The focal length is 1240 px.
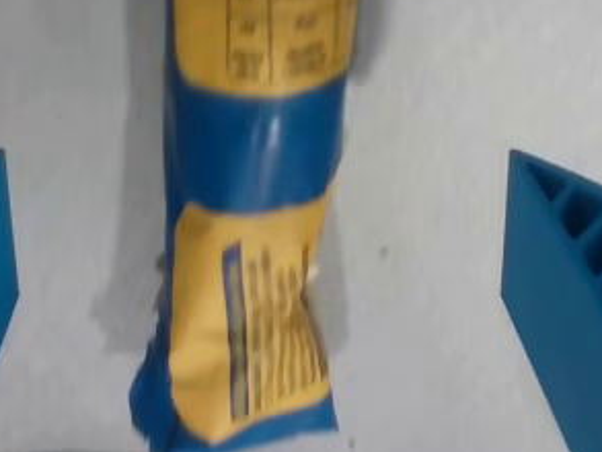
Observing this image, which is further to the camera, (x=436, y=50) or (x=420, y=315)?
(x=420, y=315)

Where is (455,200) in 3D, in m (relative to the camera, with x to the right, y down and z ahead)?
(0.031, -0.005, 0.251)

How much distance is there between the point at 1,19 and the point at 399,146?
81 mm

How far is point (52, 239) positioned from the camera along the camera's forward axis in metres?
0.249

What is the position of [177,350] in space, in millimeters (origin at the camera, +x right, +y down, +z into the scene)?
(-23, 23, 229)

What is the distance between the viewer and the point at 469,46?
238 mm

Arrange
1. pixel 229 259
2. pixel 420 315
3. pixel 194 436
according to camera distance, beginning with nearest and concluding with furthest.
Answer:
pixel 229 259
pixel 194 436
pixel 420 315

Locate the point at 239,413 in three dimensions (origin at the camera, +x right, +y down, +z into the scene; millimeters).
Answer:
(-12, 35, 233)

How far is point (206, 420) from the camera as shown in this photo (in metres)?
0.234

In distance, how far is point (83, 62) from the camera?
0.768 ft

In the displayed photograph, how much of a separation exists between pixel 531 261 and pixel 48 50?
12.0 cm

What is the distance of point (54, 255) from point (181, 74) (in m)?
0.061

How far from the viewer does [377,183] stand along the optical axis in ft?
0.816

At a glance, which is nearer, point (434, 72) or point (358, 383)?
point (434, 72)

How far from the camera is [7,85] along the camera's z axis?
9.25 inches

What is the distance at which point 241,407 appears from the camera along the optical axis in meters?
0.233

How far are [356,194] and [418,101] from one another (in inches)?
0.90

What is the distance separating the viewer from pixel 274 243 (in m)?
0.215

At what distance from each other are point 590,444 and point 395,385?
0.136 meters

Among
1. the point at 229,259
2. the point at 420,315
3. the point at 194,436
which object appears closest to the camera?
the point at 229,259

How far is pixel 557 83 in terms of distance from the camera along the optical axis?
24.2cm
